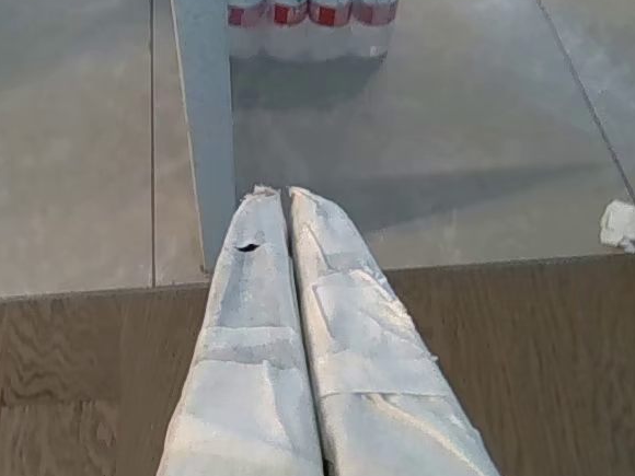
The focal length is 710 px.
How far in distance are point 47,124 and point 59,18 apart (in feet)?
0.771

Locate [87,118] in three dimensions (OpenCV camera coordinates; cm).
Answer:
(-33.3, -17.1, 99.4)

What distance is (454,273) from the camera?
89.7 centimetres

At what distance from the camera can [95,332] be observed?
31.76 inches

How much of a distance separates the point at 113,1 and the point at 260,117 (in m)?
0.355

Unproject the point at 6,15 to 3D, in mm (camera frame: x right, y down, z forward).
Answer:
(-509, -363, 1109)

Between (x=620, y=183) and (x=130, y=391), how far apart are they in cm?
68.5

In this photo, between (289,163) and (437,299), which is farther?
(289,163)

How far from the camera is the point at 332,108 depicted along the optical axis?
3.405ft

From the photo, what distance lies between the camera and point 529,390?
81.8 centimetres

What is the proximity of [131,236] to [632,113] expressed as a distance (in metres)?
0.721

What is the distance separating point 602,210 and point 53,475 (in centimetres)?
74.2

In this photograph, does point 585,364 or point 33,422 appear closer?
point 33,422

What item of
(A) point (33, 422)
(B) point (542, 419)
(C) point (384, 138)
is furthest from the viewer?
(C) point (384, 138)

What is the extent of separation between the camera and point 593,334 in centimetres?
86.6

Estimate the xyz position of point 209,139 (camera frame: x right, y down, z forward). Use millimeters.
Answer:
(-104, -92, 668)

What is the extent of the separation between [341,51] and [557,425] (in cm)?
59.2

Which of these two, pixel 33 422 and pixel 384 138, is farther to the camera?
pixel 384 138

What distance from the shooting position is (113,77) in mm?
1043

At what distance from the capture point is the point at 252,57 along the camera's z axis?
42.70 inches

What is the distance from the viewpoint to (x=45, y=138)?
96.7 cm

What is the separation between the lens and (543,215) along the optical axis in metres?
0.956

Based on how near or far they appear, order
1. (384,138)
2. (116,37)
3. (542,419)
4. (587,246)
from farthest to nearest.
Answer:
(116,37) > (384,138) > (587,246) > (542,419)
